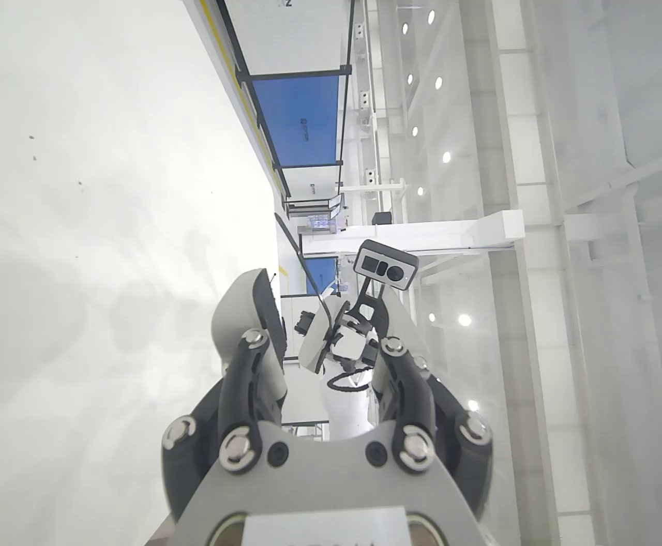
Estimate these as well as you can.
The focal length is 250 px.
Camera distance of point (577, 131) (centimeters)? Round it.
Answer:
247
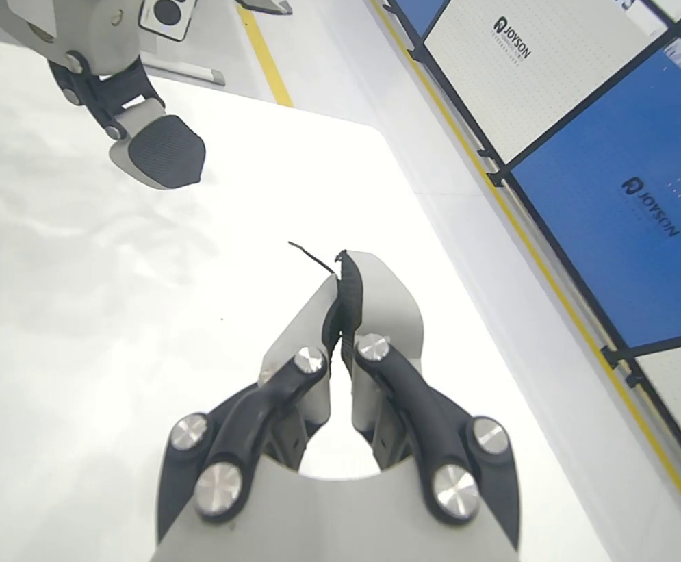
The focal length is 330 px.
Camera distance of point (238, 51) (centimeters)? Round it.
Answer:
156
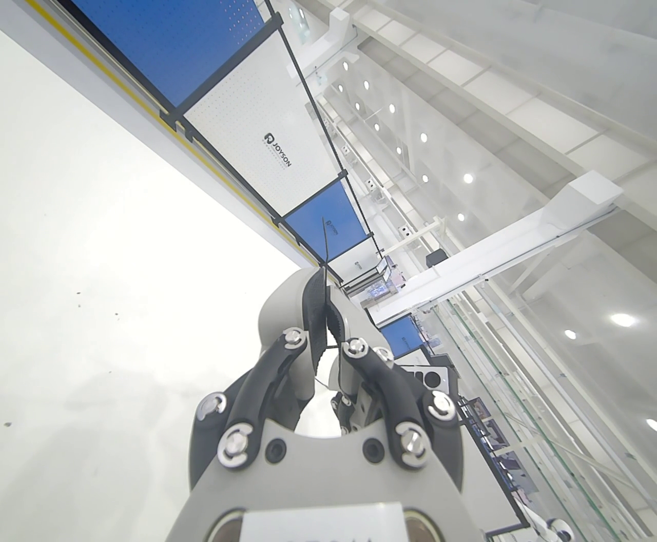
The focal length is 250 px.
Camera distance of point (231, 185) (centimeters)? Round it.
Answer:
204
